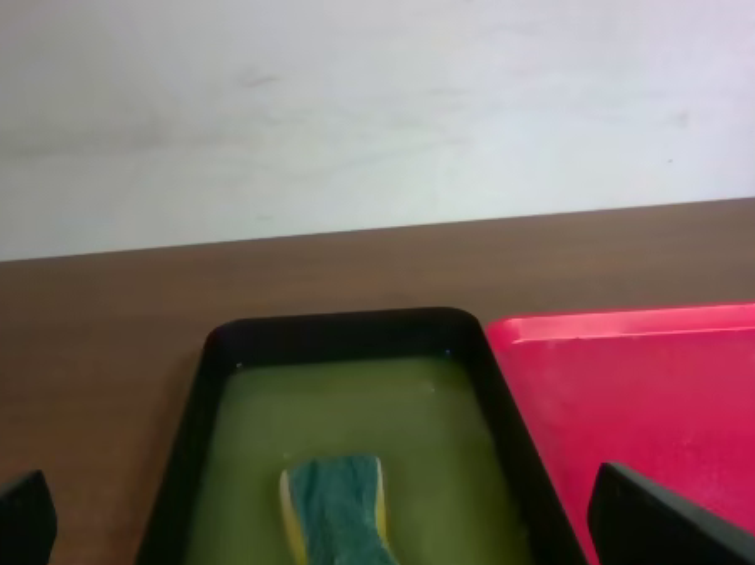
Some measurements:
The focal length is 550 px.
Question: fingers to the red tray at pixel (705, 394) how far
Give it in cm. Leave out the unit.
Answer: 35.8

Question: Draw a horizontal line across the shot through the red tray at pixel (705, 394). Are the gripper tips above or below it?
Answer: below

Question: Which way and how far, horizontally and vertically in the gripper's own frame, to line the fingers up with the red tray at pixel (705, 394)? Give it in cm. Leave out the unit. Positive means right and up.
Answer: 24.8, -13.6

